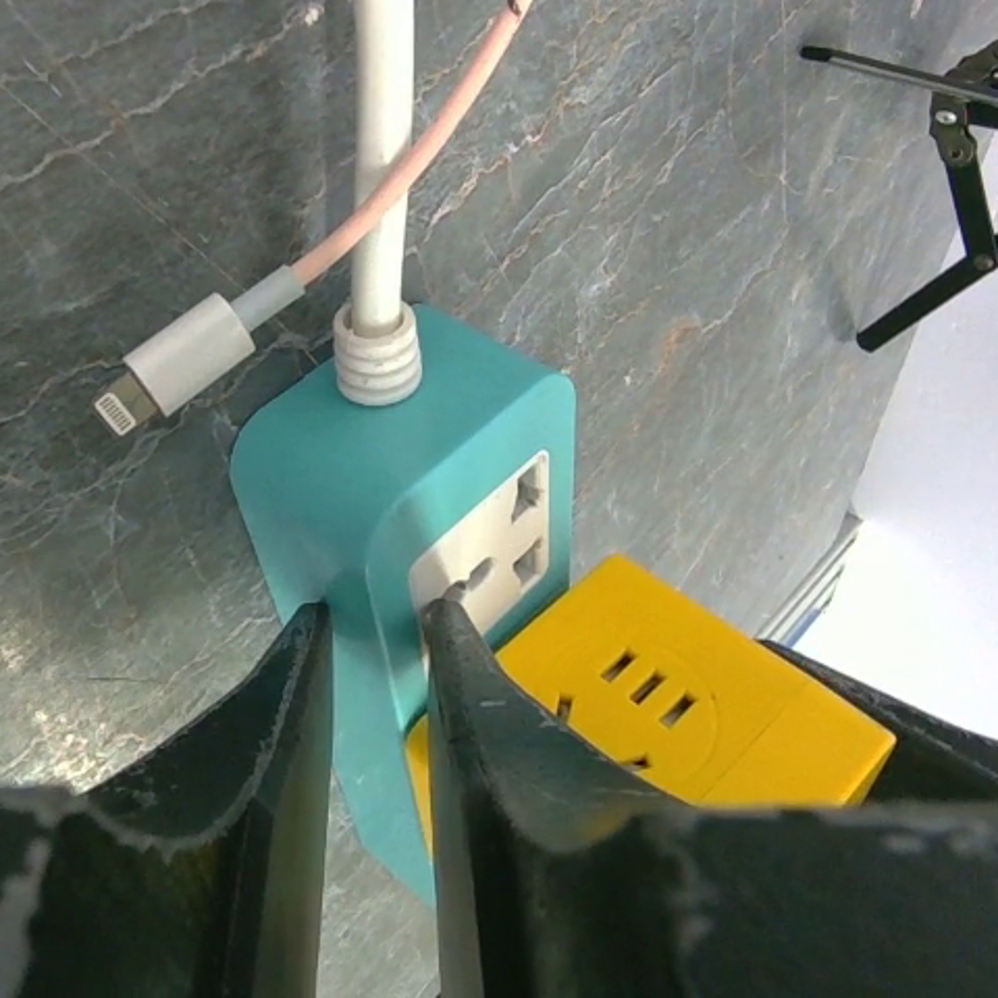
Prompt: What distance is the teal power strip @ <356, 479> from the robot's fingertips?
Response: 1.2 in

